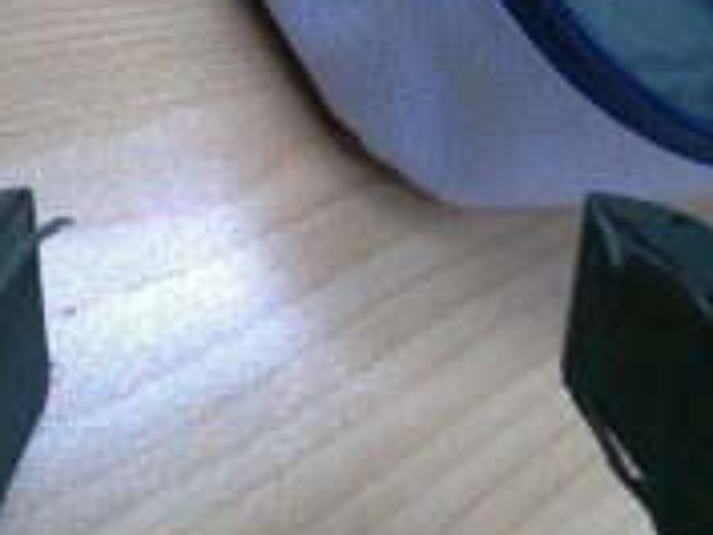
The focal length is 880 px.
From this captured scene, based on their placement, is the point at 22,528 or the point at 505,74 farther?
the point at 505,74

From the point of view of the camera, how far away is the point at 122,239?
4.95 inches

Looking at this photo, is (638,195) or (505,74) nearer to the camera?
(505,74)

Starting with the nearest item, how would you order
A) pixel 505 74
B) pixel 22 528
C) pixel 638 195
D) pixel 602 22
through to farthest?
pixel 22 528 < pixel 505 74 < pixel 638 195 < pixel 602 22

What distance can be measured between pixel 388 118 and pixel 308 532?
65mm

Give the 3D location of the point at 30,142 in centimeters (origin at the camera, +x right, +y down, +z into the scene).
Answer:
(-4.8, -1.8, 12.5)

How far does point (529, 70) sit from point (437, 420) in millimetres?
55

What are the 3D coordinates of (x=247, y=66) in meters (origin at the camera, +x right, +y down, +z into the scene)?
(-0.020, -0.036, 0.153)

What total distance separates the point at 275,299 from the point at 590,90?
0.179 feet

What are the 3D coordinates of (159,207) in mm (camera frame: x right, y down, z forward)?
(-30, -9, 131)

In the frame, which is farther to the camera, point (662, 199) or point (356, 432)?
point (662, 199)

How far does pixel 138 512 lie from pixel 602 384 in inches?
2.30

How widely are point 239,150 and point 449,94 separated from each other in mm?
35

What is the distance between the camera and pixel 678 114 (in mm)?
132

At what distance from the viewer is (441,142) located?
140 millimetres

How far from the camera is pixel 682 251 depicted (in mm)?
90

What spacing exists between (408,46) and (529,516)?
75 mm

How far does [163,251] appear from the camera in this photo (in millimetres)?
128

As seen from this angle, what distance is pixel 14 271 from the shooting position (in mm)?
81

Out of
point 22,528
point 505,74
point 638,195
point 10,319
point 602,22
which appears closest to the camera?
point 10,319

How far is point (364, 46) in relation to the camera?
0.14 m

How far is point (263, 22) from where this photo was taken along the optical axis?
0.526 ft

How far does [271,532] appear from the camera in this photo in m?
0.12
